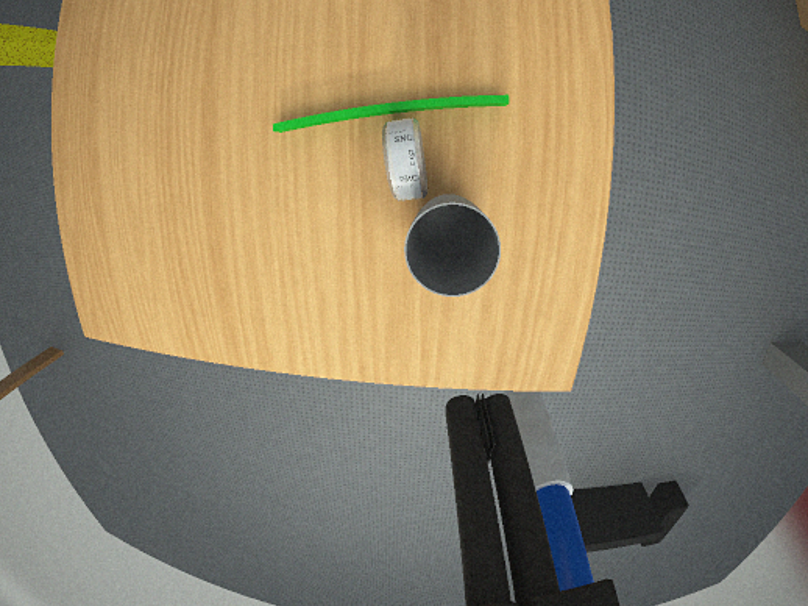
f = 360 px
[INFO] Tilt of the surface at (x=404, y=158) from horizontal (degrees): 0
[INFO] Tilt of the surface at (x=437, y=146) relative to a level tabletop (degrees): 0
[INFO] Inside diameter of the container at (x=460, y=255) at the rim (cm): 7.8
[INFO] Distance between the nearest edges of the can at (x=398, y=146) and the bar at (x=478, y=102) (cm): 1.7
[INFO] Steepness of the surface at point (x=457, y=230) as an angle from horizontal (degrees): 0
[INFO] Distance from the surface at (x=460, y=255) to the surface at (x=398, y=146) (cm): 15.5
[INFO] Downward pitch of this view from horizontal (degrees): 67
